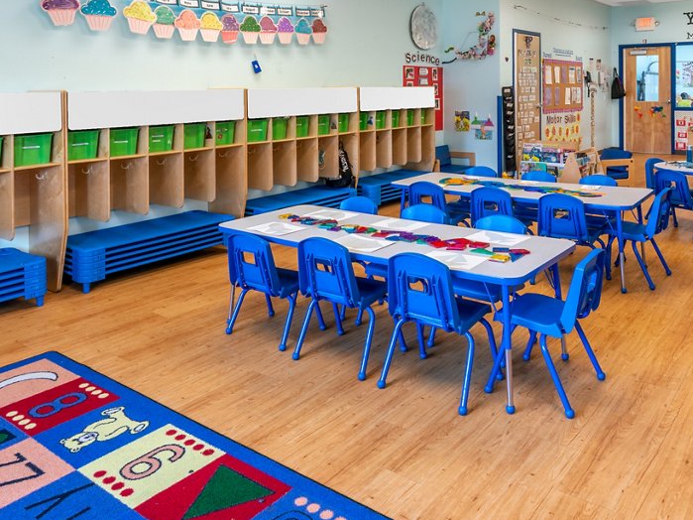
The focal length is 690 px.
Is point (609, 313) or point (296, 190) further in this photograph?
point (296, 190)

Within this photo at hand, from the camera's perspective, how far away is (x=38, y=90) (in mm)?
5351

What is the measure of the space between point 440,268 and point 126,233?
11.5 feet

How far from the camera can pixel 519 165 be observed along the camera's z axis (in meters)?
9.87

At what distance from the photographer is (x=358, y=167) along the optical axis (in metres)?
7.78

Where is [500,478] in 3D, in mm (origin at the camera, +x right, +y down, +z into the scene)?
(607, 851, 2746)

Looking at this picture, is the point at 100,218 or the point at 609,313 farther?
the point at 100,218

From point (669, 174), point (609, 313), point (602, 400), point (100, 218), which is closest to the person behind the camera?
point (602, 400)

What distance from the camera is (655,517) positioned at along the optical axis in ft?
8.05

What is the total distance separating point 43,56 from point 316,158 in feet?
9.04

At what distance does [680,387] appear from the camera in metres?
3.46

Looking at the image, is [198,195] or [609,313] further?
[198,195]

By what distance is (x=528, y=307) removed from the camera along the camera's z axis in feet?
11.3

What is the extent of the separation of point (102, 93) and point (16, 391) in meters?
2.57

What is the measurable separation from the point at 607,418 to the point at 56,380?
279cm

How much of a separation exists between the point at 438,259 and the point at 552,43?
28.6 feet

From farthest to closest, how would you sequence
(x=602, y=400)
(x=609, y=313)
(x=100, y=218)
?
(x=100, y=218)
(x=609, y=313)
(x=602, y=400)

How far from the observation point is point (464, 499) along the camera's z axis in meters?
2.62

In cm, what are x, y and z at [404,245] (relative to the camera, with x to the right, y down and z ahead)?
(33, -9, 382)

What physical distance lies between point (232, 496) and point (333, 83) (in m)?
6.15

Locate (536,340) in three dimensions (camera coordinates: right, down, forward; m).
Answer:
(1.14, 0.48, 4.12)

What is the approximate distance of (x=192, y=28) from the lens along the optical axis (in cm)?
632

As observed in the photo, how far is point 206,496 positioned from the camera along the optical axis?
2663 mm
